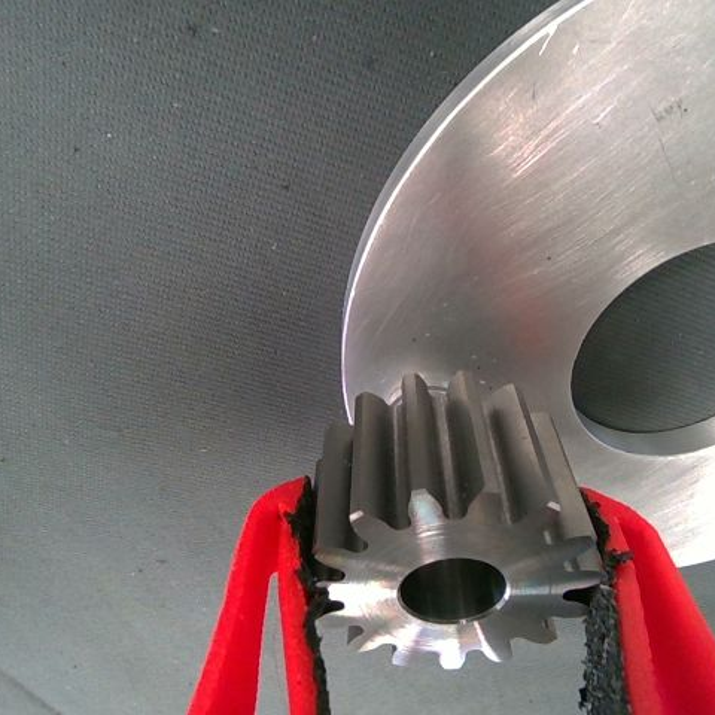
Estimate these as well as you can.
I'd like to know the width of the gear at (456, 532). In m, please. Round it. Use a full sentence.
The gear at (456, 532) is approximately 0.04 metres in width.
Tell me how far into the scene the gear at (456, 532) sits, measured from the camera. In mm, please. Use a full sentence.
The z-distance from the camera to the gear at (456, 532) is 76 millimetres.
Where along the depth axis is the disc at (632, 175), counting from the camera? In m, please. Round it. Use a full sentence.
The disc at (632, 175) is at a depth of 0.09 metres.
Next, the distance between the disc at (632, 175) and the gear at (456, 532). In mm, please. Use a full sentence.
The gear at (456, 532) lies at a distance from the disc at (632, 175) of about 60 millimetres.
